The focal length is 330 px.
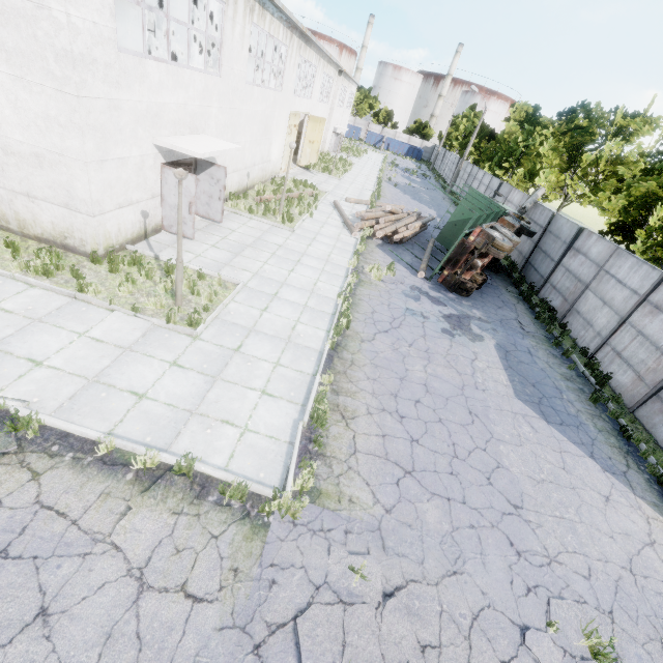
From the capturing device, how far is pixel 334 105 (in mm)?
35781

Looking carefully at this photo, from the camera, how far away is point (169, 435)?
5742 mm

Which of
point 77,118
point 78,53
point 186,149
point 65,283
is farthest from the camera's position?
point 186,149

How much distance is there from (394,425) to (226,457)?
360cm

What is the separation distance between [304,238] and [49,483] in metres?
12.5

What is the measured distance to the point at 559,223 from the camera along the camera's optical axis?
17266 millimetres

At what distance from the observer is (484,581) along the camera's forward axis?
17.0ft

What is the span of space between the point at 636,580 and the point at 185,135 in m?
16.3

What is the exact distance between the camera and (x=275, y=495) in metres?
5.20

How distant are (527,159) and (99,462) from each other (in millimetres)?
38558

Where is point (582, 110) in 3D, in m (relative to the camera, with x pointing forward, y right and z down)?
(21.59, 16.36, -14.41)

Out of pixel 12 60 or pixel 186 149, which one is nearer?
pixel 12 60

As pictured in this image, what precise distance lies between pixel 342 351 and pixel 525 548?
218 inches

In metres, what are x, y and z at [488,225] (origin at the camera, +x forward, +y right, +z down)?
(14.29, 6.76, -4.58)

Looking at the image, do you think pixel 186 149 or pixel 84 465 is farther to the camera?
pixel 186 149

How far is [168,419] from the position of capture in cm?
599

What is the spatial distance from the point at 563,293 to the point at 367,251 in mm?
9355

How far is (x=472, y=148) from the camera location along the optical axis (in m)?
50.1

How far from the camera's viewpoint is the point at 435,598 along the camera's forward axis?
483cm

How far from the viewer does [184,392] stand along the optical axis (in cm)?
656

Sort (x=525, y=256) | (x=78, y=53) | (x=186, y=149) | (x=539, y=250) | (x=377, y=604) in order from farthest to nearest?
(x=525, y=256) > (x=539, y=250) > (x=186, y=149) > (x=78, y=53) > (x=377, y=604)

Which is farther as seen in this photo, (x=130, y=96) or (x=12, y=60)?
(x=130, y=96)

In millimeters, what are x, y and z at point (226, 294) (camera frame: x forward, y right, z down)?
(9734, -3088, -1080)
